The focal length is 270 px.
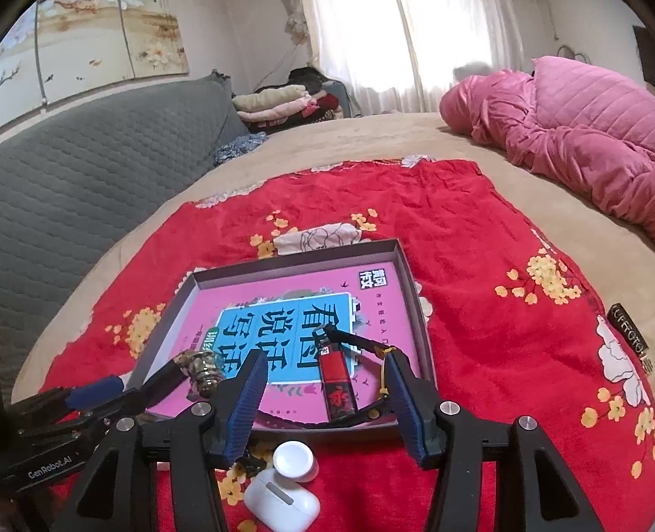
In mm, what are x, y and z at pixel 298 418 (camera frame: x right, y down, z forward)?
(-24, 126, 199)

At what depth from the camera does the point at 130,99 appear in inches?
30.65

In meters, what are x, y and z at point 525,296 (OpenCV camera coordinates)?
(0.220, 0.030, 0.243)

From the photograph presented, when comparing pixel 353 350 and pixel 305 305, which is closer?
pixel 353 350

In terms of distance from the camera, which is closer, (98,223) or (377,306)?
(377,306)

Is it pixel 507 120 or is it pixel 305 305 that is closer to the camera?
pixel 305 305

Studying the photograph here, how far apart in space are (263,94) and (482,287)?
6.368 ft

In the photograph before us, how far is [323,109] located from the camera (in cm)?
177.7

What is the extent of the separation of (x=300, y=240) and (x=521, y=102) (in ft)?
2.647

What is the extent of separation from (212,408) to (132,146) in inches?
45.89

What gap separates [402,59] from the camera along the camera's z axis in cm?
199.1

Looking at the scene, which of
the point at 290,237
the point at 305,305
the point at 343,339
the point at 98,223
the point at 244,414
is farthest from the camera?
the point at 98,223

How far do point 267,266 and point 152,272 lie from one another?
29.3 centimetres

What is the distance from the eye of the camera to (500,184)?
0.499m

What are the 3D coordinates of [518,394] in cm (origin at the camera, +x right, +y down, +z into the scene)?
(16.0, 10.4, 16.7)

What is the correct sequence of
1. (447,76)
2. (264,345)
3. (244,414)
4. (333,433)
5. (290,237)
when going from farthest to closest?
(447,76), (290,237), (264,345), (333,433), (244,414)

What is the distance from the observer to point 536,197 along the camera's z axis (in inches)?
17.08

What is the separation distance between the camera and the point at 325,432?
15.9 cm

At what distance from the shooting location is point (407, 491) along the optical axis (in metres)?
0.136

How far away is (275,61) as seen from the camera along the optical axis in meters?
2.142

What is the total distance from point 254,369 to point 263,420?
0.137 m

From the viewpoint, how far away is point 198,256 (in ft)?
1.519

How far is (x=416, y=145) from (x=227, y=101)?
4.581 feet
